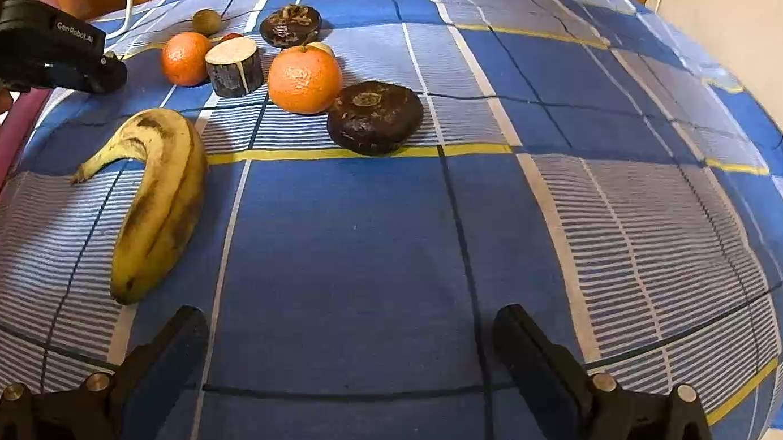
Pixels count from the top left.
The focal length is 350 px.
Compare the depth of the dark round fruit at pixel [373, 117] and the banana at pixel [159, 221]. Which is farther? the dark round fruit
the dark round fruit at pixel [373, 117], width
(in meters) 0.041 m
